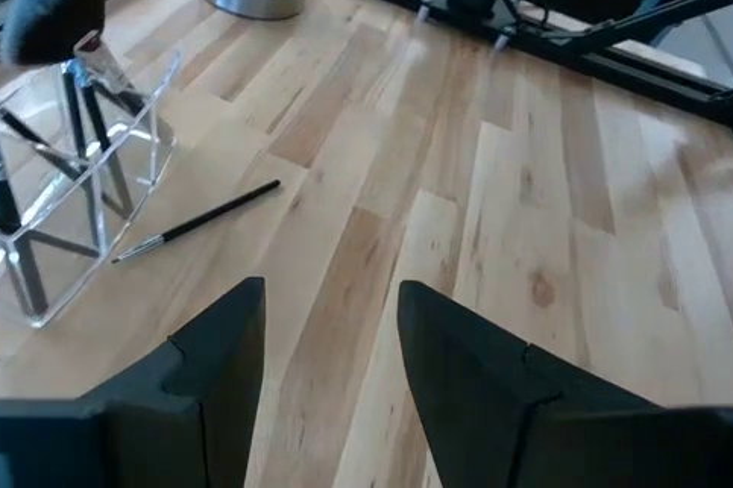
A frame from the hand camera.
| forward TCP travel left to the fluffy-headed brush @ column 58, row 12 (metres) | 0.171 |
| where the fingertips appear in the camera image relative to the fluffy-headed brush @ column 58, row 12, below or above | below |
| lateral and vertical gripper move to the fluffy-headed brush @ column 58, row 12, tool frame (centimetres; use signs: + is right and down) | [-13.1, -7.0] |
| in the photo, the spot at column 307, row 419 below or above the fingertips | below |
